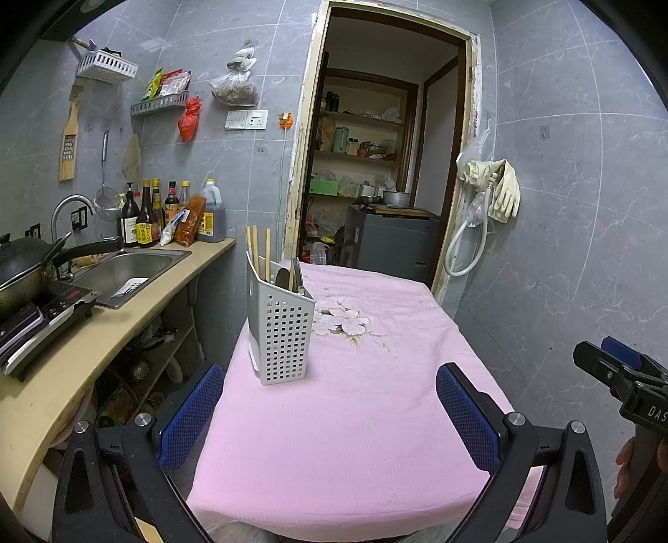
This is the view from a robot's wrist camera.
I want to know how far the spot at x=492, y=308 is from the spot at x=454, y=376. (in cm) Tell me briefly.
Best guess: 101.3 cm.
How far back is the spot at x=122, y=365 relative to the tabletop near x=355, y=450, as seen by the camera? (in cm) Tell me briefly.
My estimate is 38.5 cm.
Find the white perforated utensil holder. Give the pixel, then the depth in cm.
x=282, y=329, 32.7 cm
